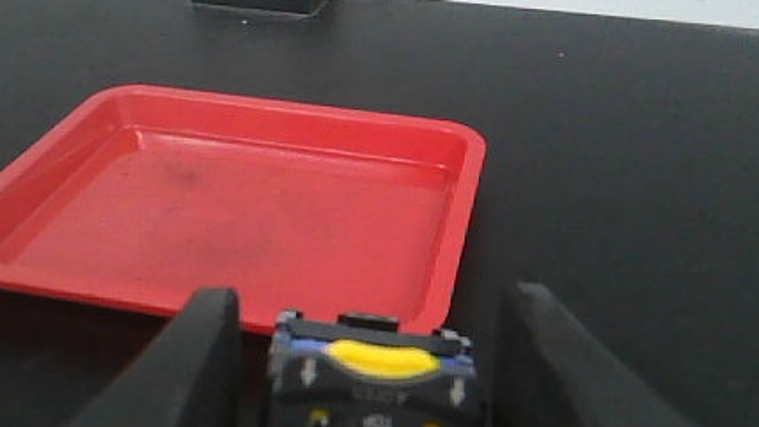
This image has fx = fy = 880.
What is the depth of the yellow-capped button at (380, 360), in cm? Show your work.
Real size ≈ 1.4 cm
Opposite edges: (326, 354), (437, 367)
Apparent size = √((437 − 326)² + (367 − 354)²) = 112 px
Depth = focal length × real size / apparent size = 880 × 1.4 / 112 = 11.0 cm
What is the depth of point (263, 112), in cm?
72.7
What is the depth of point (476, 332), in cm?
53.3
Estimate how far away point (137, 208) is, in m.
0.645
